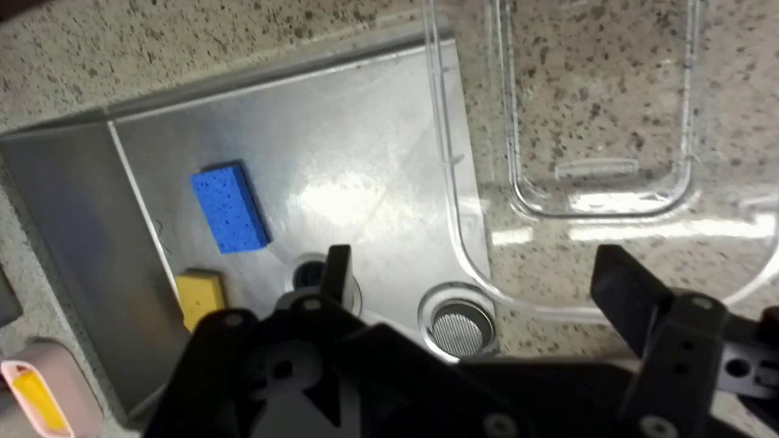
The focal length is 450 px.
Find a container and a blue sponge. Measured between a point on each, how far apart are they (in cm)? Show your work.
Container: pixel (621, 89), depth ≈ 23.7 cm
Blue sponge: pixel (220, 187), depth ≈ 55.7 cm
Offset across the image ≈ 33.7 cm
Depth offset = 55.7 - 23.7 = 32.0 cm
Straight-line distance = √(offset across the image² + depth offset²) = √(33.7² + 32.0²) = 46.5 cm
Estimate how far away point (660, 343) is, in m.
0.093
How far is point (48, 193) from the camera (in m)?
0.542
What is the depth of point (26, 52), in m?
0.394
